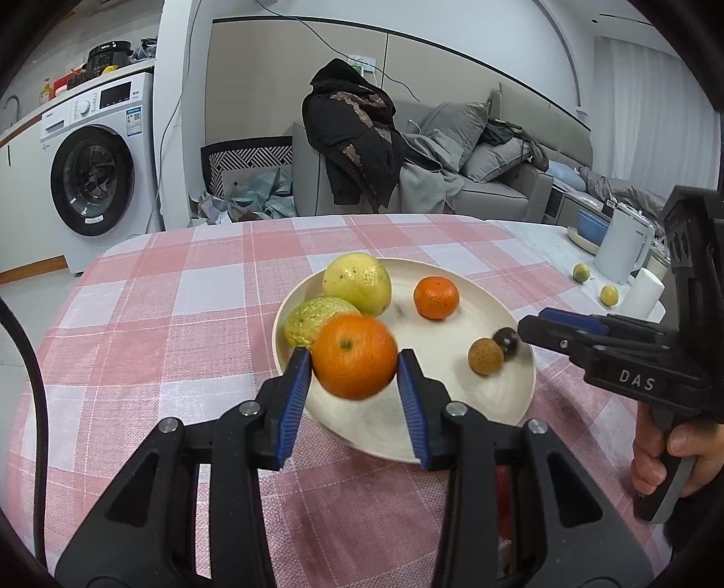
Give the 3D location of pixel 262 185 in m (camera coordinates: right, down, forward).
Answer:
(-0.535, -0.571, 1.480)

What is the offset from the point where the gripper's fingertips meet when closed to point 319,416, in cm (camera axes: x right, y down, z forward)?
(-2.0, 4.2, 1.7)

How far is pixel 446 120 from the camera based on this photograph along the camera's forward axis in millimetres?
1223

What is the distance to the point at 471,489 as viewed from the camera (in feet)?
0.14

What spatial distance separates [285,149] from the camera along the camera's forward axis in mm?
1460

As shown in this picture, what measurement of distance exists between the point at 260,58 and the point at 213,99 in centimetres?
35.2

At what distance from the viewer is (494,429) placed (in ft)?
0.22

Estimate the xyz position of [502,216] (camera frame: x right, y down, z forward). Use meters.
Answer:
(0.743, -0.341, 1.241)

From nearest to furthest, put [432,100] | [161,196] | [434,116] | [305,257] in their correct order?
[305,257] < [161,196] < [434,116] < [432,100]

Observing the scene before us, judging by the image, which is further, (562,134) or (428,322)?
(562,134)

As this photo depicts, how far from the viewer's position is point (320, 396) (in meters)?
0.17

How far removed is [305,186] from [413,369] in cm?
116.5

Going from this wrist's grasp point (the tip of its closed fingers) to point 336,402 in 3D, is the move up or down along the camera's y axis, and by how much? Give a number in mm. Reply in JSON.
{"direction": "down", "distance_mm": 41}

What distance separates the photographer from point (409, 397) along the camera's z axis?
0.305ft

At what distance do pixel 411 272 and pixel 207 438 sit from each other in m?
0.24

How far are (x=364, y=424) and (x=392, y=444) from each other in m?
0.02

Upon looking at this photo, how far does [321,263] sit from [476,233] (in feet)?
0.90

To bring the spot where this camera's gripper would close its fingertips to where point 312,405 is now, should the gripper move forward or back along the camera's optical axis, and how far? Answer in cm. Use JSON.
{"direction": "forward", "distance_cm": 2.6}

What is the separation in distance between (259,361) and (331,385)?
10.2 centimetres

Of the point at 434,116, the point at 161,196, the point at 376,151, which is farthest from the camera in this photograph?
the point at 434,116

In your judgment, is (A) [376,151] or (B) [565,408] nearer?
(B) [565,408]

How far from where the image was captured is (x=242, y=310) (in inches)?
9.25

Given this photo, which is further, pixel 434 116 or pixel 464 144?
pixel 434 116

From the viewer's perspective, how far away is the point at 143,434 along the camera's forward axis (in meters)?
0.12

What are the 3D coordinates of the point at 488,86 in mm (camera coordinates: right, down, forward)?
(1021, -1513, 1553)

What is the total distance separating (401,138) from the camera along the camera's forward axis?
3.295ft

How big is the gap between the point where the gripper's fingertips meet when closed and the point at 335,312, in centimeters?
4.5
